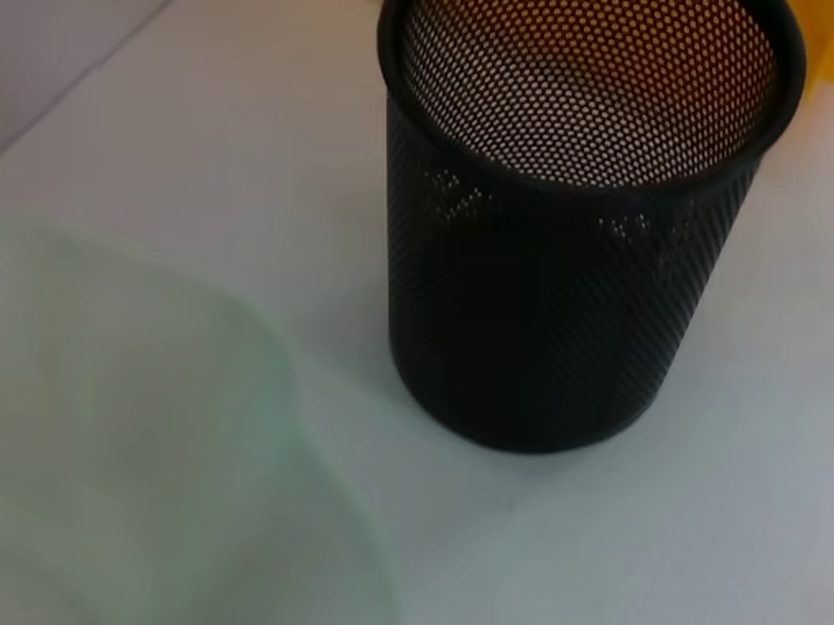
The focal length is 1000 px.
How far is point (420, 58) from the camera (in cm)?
21.6
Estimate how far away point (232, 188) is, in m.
0.31
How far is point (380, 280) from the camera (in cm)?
29.5
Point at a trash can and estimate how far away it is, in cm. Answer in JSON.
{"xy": [528, 306], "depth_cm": 21.3}
